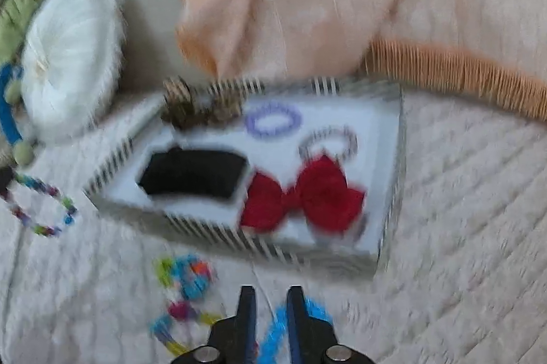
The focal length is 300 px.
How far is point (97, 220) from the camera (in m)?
0.333
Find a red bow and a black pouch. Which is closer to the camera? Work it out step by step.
Red bow: at (331, 206), depth ≈ 22.5 cm
Black pouch: at (175, 171), depth ≈ 28.6 cm
Comparison: 22.5 < 28.6
Answer: red bow
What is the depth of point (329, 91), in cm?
33.8
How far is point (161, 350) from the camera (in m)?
0.209
